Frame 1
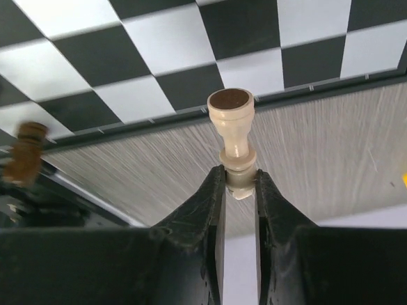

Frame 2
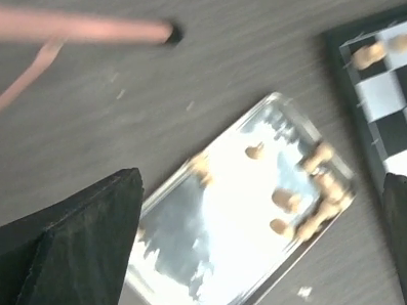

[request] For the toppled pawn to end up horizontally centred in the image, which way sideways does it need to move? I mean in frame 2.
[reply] Left
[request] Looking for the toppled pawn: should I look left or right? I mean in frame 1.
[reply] Left
